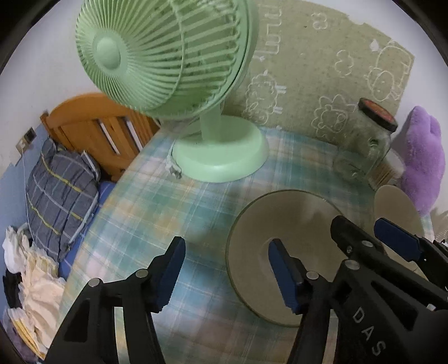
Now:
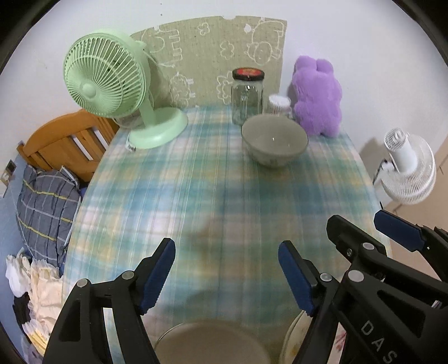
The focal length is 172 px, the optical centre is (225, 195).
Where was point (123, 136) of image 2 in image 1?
[163, 144]
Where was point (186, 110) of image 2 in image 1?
[264, 130]
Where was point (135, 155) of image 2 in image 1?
[179, 187]
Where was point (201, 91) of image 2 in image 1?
[292, 109]
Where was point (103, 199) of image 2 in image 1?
[117, 250]
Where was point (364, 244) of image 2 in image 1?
on the gripper
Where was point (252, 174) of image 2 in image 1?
hidden
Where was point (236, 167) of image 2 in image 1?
hidden
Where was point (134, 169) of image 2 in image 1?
[175, 214]
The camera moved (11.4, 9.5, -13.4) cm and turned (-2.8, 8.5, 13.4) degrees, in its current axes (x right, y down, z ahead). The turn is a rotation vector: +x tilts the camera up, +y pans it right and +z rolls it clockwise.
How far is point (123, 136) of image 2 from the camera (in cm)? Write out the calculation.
Same point in image 1: (163, 144)
Lens distortion: too large to triangulate
Depth ≈ 42.4 cm
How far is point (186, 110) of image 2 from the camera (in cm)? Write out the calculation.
Same point in image 1: (264, 130)
Lens distortion: too large to triangulate
Depth ≈ 46.2 cm
